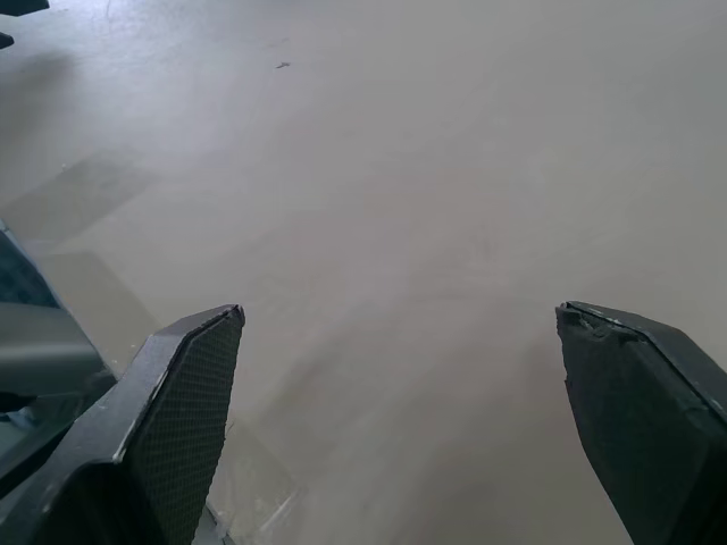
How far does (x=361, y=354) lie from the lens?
0.459 feet

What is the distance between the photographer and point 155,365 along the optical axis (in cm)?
6.8

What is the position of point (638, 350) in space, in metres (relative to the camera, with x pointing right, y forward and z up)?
(0.044, 0.070, -0.012)

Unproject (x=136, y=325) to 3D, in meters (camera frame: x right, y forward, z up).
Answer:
(-0.083, 0.166, -0.020)

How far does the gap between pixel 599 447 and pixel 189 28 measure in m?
0.39

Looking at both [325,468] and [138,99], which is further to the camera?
[138,99]

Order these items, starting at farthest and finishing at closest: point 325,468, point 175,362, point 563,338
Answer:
point 325,468 > point 563,338 > point 175,362

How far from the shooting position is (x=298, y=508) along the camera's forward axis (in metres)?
0.11

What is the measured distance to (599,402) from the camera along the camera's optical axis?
80mm

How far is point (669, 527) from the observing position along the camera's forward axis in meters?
0.06

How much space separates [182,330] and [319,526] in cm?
6.6

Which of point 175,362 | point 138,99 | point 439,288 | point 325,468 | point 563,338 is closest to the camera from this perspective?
point 175,362

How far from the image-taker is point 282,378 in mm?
139

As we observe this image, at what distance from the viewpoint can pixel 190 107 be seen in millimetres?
266

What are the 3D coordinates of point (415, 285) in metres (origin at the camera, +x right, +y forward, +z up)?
(0.019, 0.154, -0.004)

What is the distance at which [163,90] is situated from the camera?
0.940ft

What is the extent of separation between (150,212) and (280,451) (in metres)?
0.14

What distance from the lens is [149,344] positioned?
0.07 m

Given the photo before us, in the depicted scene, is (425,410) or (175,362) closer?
(175,362)

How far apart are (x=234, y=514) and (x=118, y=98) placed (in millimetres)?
278

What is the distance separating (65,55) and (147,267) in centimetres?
27.5

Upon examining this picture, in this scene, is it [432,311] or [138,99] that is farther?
[138,99]

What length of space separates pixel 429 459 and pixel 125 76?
0.32m
